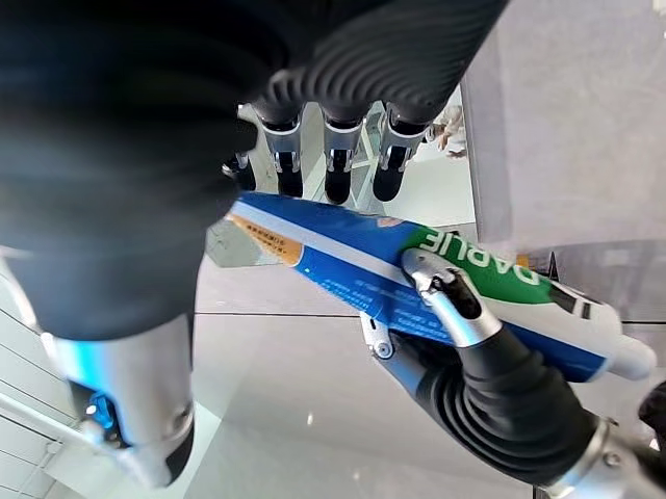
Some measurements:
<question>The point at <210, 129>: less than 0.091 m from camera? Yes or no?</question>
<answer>yes</answer>
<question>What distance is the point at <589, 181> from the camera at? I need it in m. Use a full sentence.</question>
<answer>The range from the camera to the point at <589, 181> is 0.435 m.</answer>
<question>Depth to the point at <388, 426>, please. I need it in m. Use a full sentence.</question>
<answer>Along the camera's viewing axis, the point at <388, 426> is 1.145 m out.</answer>
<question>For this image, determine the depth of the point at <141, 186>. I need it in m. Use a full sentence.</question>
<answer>Looking through the camera, the point at <141, 186> is about 0.056 m away.</answer>
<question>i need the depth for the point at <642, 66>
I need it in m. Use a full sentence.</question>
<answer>From the viewpoint of this photo, the point at <642, 66> is 0.335 m away.</answer>
